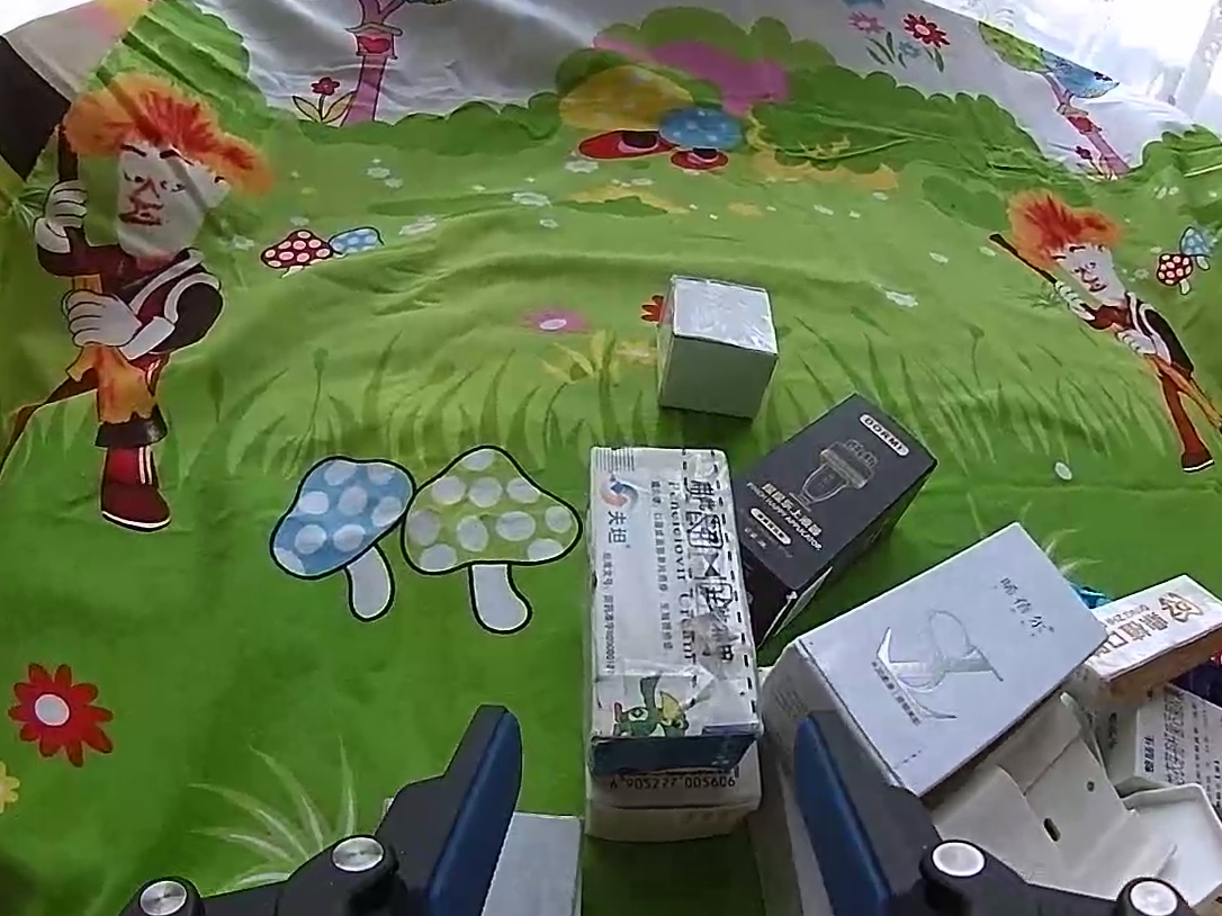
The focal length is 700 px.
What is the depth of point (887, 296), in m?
0.340
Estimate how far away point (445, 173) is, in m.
0.349
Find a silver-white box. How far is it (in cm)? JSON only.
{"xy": [949, 664], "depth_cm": 14.0}
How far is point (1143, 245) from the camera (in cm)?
41.6
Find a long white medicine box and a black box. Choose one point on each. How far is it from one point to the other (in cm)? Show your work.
Long white medicine box: pixel (673, 630), depth: about 14.1 cm
Black box: pixel (830, 495), depth: about 20.4 cm
Offset in the image plane: about 5.9 cm
Depth offset = 20.4 - 14.1 = 6.3 cm
Straight-line distance = sqrt(offset in the image plane^2 + depth offset^2) = sqrt(5.9^2 + 6.3^2) = 8.6 cm
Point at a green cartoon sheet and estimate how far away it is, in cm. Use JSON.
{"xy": [442, 394], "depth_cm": 25.4}
